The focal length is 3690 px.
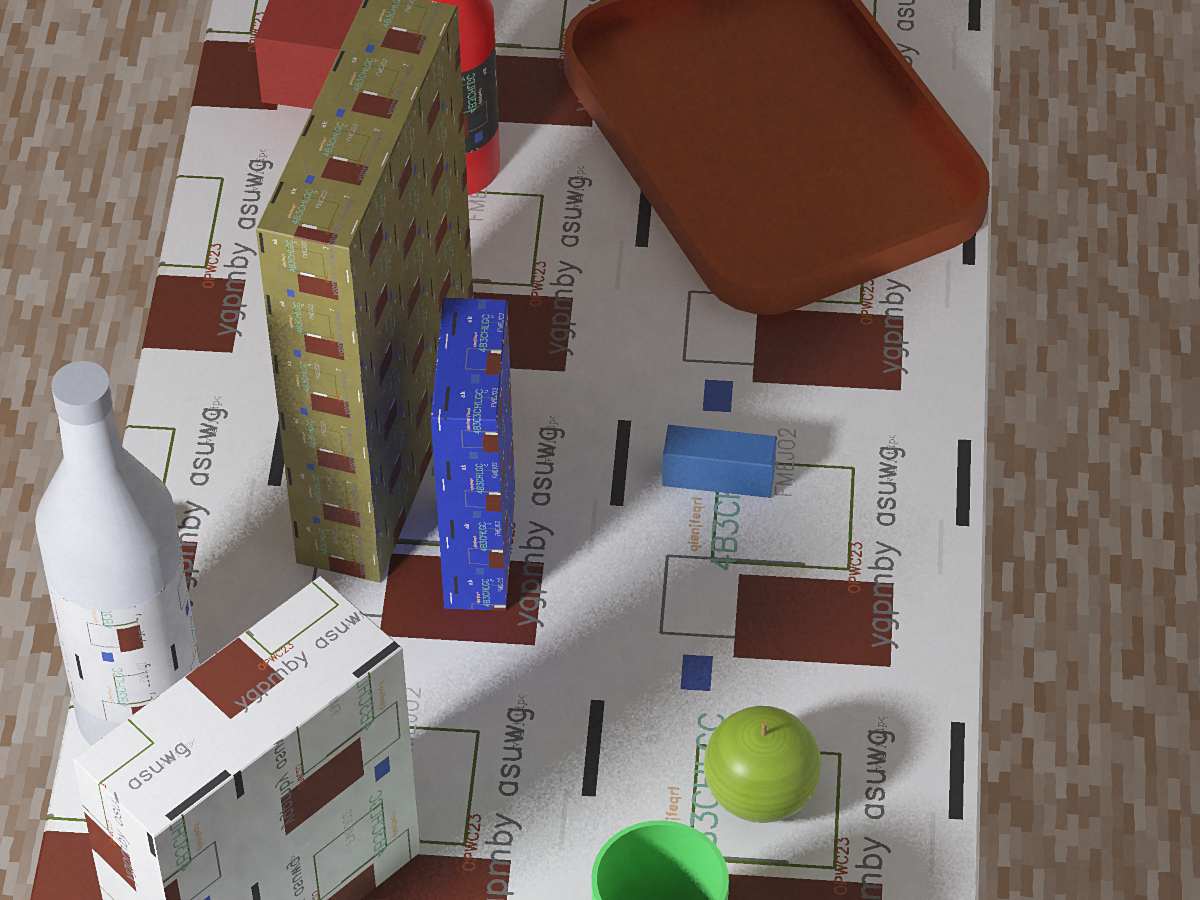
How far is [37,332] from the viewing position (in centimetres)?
343.7

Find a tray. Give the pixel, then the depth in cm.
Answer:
[777,141], 243.7 cm

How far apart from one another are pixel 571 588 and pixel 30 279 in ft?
4.55

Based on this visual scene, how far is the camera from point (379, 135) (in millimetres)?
2032

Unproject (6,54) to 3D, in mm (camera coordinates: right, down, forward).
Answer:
(-588, -392, 3661)

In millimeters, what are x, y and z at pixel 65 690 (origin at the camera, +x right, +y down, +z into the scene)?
(-461, 208, 3187)

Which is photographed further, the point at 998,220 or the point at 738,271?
the point at 998,220

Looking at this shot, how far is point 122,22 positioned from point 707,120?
1.37 metres

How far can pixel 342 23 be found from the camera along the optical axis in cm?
242.6

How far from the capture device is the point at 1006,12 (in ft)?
12.09

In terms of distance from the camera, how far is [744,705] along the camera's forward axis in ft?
7.10

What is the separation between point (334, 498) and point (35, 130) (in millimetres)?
1524

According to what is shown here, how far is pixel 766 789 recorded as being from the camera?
2.07 m

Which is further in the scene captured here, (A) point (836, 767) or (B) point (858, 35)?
(B) point (858, 35)

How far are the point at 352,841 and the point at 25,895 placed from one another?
109.3 centimetres

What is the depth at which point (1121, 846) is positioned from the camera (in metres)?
3.08

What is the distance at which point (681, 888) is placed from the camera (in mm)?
2041

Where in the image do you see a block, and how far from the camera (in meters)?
(719, 461), 2.235 meters

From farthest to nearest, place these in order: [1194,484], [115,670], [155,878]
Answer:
1. [1194,484]
2. [115,670]
3. [155,878]
